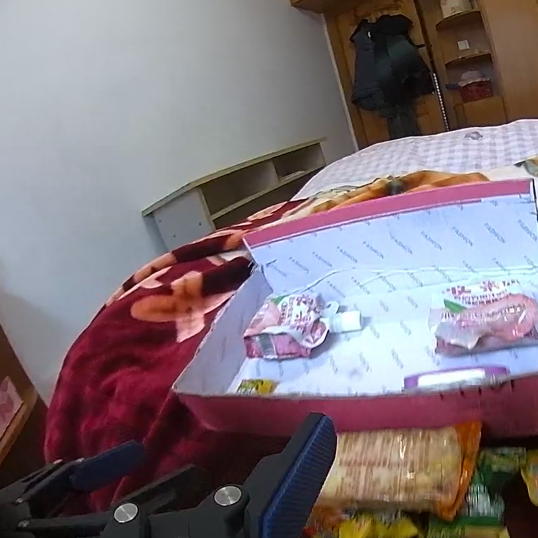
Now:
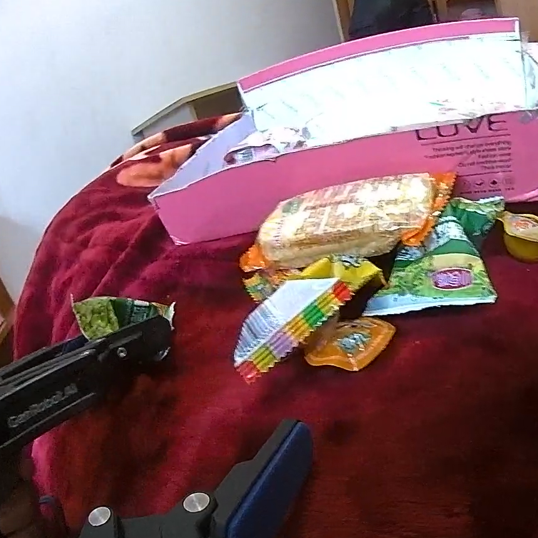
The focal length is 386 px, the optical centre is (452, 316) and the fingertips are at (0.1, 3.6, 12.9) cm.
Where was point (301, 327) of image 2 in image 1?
out of view
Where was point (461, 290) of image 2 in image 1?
out of view
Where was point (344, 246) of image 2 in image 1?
[383, 505]
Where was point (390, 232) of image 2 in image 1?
[424, 502]
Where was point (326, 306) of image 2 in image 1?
out of view
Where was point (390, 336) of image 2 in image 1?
out of view
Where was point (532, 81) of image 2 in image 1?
out of view
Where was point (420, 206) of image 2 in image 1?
[451, 476]
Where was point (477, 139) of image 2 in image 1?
[500, 397]
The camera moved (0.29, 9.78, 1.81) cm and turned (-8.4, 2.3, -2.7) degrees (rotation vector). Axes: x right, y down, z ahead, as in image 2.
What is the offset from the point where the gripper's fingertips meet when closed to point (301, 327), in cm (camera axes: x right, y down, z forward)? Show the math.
In image 1: out of view, so can't triangulate
Depth: about 13.5 cm
Right of the camera: about -5.6 cm
Down from the camera: about 0.4 cm
From the fingertips = (right, down, depth) - fingertips = (-5.6, 0.4, 13.5) - (0.1, 3.6, 12.9) = (-5.7, -3.2, 0.6) cm
If I closed now, would that point be between the fingertips? no
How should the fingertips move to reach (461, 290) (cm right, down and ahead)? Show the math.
In image 1: out of view, so can't triangulate
Depth: about 14.8 cm
Right of the camera = (x - centre x) * depth / focal length = (461 - 452) * 14.8 / 386 = 0.3 cm
Down from the camera = (y - centre y) * depth / focal length = (290 - 316) * 14.8 / 386 = -1.0 cm
From the fingertips = (right, down, depth) - fingertips = (0.3, -1.0, 14.8) - (0.1, 3.6, 12.9) = (0.2, -4.6, 1.9) cm
If I closed now, would that point be between the fingertips? no
